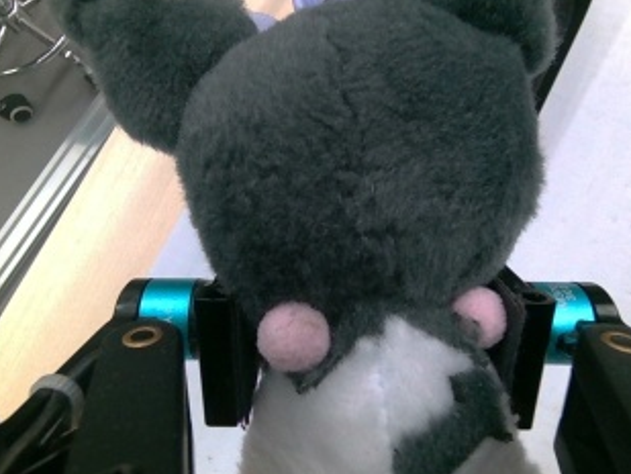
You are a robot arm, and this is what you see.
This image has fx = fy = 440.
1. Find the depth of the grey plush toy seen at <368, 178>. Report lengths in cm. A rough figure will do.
6 centimeters
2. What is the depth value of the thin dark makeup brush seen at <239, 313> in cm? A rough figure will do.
thin dark makeup brush not found
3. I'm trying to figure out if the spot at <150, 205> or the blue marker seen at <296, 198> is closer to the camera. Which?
no blue marker visible
